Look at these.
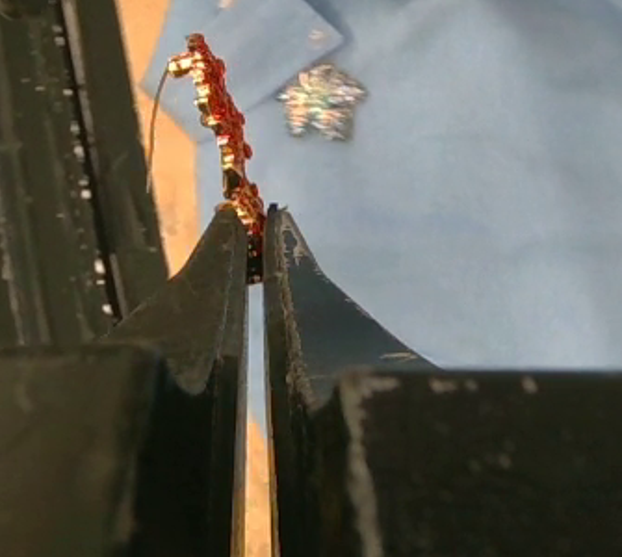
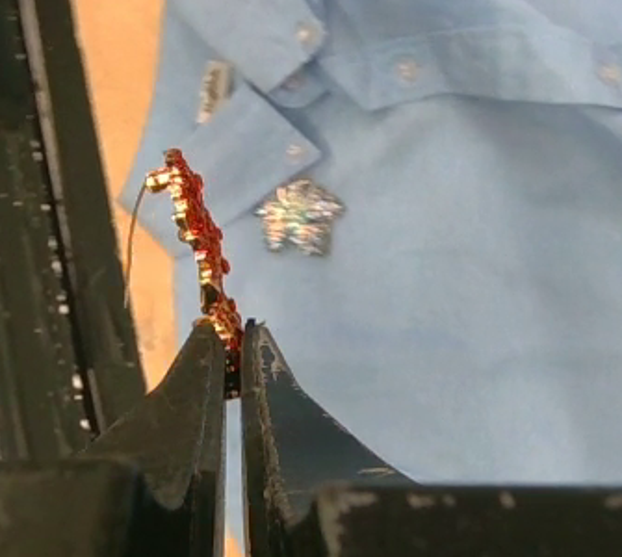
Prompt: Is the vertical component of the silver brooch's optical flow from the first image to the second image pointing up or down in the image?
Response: Down.

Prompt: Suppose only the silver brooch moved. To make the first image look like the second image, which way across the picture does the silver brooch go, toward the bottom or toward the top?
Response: Toward the bottom.

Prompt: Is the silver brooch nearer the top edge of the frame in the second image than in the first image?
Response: No.

